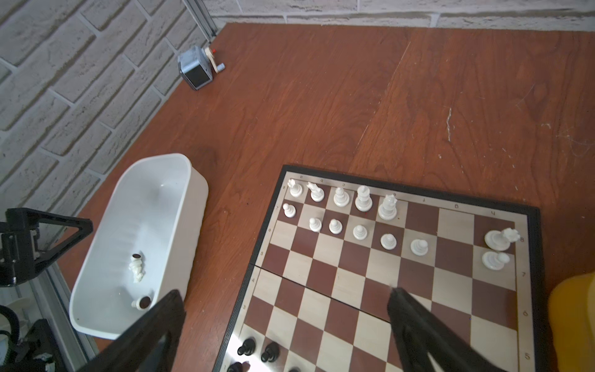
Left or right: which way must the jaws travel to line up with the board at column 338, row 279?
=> Right.
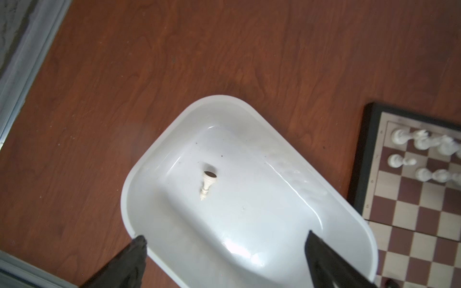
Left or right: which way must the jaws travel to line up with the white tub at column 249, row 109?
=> Right.
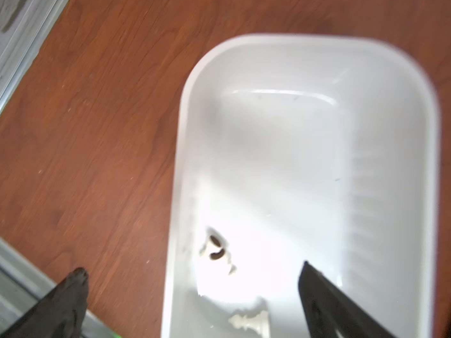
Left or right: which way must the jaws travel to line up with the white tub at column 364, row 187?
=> Right.
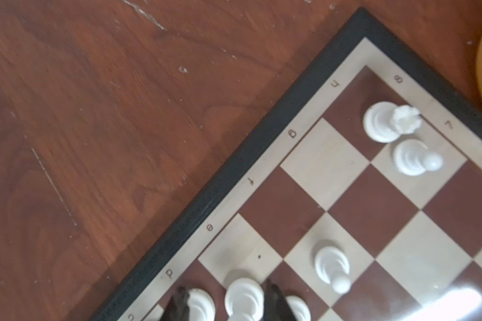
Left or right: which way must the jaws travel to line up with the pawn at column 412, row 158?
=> Right.
